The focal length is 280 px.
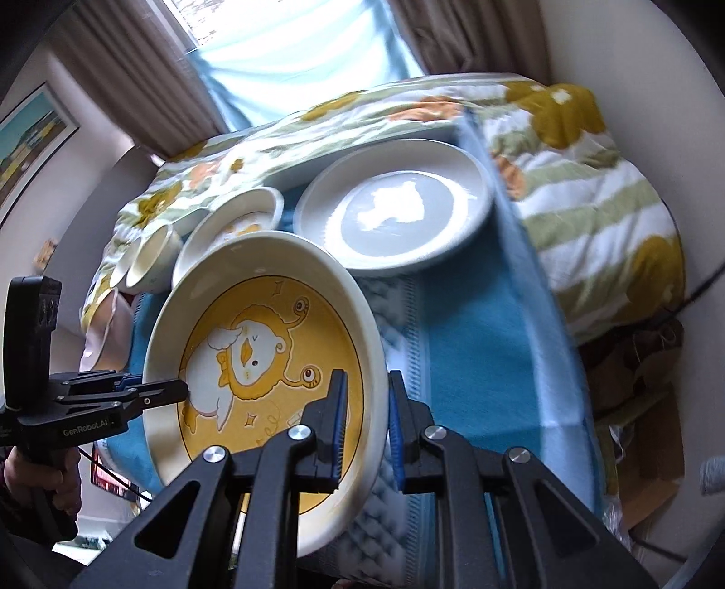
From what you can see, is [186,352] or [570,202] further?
[570,202]

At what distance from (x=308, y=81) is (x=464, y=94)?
32.32 inches

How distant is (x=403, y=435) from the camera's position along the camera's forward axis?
0.079m

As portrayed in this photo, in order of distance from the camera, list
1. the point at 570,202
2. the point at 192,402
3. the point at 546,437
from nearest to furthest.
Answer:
1. the point at 546,437
2. the point at 192,402
3. the point at 570,202

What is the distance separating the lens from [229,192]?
2.693ft

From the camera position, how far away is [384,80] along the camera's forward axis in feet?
3.378

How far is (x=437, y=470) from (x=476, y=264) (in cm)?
17.7

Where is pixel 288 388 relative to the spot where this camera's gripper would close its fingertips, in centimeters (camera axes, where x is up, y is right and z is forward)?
(-0.9, -4.4, 2.4)

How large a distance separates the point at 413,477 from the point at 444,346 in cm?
13.3

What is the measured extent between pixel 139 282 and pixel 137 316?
4.41 inches

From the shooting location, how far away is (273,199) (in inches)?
11.99

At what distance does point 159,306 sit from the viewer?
13.81 inches

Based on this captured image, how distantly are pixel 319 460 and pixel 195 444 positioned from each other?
5.74 inches

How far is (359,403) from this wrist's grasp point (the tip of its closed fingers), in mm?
10

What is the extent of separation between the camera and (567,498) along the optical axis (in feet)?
0.147

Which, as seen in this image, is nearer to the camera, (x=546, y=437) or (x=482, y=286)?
(x=546, y=437)

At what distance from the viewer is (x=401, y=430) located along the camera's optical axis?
0.082 m

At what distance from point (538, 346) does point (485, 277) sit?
69 millimetres

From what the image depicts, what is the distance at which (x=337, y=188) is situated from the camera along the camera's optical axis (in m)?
0.282

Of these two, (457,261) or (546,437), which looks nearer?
(546,437)

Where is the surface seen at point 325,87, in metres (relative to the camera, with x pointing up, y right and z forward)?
(1.098, -0.186, 1.051)

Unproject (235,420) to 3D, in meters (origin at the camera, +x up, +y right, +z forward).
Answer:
(-0.072, -0.083, 0.158)

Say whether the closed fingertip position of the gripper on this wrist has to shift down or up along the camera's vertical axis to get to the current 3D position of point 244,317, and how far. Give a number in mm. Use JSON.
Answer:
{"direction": "up", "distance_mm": 30}

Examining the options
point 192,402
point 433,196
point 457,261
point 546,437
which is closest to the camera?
point 546,437

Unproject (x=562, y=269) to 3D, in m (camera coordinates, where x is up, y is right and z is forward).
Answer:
(0.065, 0.323, 0.367)

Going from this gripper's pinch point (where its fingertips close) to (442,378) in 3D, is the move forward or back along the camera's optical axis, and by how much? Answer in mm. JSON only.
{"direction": "forward", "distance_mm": 52}

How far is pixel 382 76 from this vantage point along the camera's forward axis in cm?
101.4
